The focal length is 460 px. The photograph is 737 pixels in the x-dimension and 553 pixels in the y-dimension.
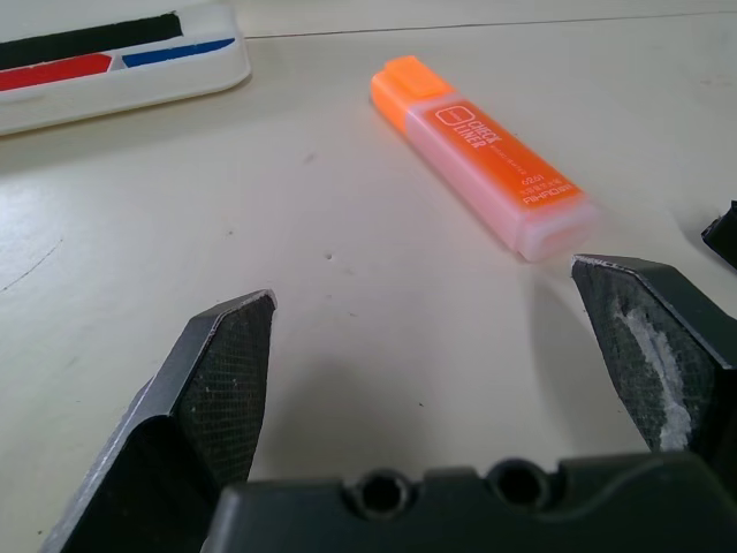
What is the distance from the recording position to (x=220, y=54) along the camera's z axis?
0.204 meters

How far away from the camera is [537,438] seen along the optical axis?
0.094m

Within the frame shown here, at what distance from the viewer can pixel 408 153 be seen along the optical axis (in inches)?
6.49

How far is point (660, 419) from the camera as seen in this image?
70 mm

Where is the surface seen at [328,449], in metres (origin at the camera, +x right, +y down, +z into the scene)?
(-0.008, 0.037, 0.095)

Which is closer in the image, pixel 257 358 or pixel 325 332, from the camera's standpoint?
pixel 257 358

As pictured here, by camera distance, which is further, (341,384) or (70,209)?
(70,209)

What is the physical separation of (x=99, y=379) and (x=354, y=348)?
62mm

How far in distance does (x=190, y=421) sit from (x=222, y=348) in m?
0.014

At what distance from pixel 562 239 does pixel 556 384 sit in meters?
0.045

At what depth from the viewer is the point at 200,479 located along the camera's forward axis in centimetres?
6.6

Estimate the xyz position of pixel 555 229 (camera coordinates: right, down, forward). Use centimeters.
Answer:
(5.3, -1.3, 12.6)

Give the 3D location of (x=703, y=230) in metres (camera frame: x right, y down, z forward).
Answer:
(0.102, -0.013, 0.135)

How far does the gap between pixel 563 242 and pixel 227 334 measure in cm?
9.7

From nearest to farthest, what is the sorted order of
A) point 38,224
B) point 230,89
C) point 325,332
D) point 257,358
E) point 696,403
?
1. point 696,403
2. point 257,358
3. point 325,332
4. point 38,224
5. point 230,89

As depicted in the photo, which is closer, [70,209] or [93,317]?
[93,317]

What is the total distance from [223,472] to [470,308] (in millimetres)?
72

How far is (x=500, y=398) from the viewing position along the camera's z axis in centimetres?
10.0

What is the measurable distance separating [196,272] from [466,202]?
3.38 inches

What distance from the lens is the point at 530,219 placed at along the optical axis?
0.126 m

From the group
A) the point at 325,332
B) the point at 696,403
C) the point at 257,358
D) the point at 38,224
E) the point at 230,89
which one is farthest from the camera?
the point at 230,89

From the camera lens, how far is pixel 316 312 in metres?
0.119

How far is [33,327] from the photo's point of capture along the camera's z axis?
12.0 cm
